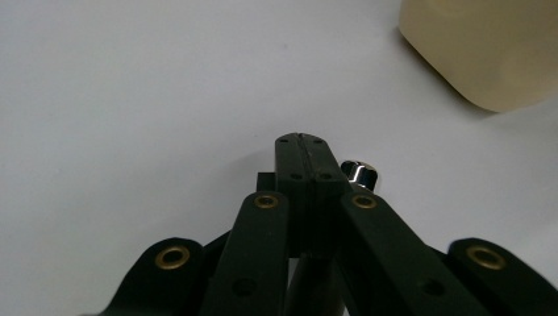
Prompt: Depth of point column 408, row 202 from the viewer?
Response: 11.8 centimeters.

Prompt: Taking 19 centimeters as the threshold, is point column 138, row 142 beyond it from the camera? True or false?
Response: False.

Prompt: Say the depth of point column 223, row 90.
Response: 14.1 centimeters.

